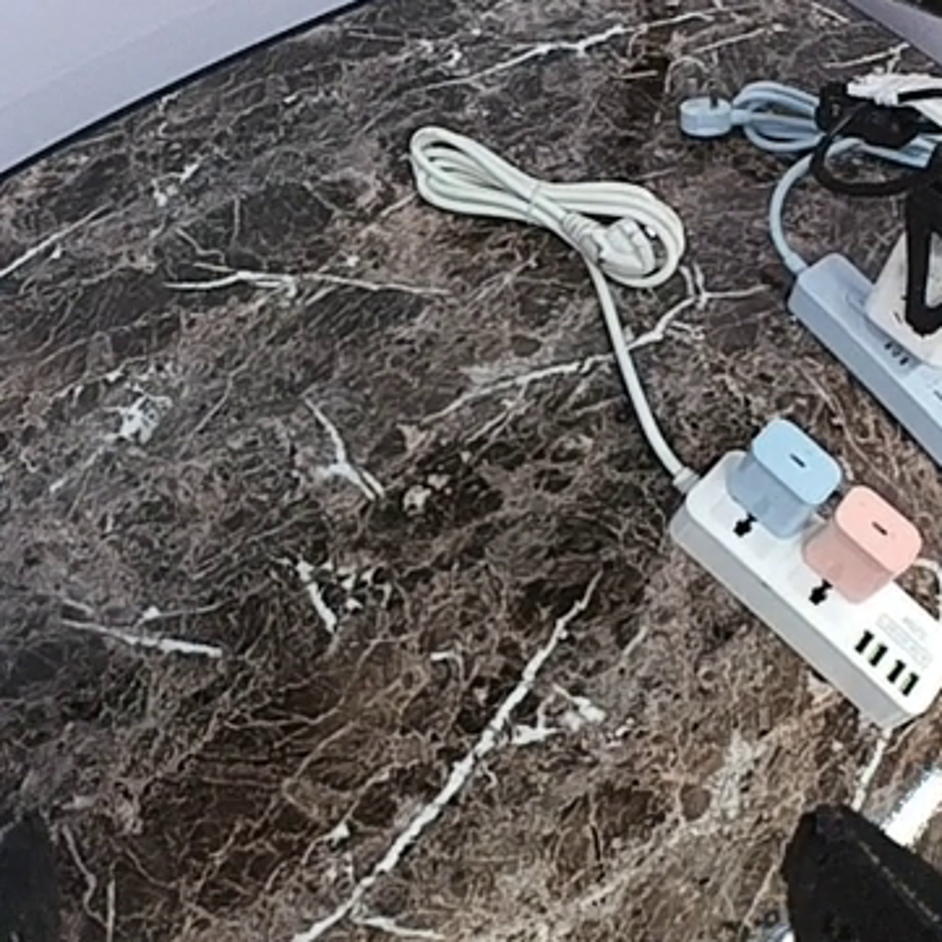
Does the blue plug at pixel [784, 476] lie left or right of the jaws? Right
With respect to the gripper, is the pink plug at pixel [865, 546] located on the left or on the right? Right
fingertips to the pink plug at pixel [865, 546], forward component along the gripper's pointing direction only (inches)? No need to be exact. 9 inches
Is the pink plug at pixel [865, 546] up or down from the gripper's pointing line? Down
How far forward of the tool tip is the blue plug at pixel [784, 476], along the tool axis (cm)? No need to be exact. 26 centimetres
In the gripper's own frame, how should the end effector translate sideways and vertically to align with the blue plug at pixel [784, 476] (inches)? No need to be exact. Right: 6 inches; down: 4 inches
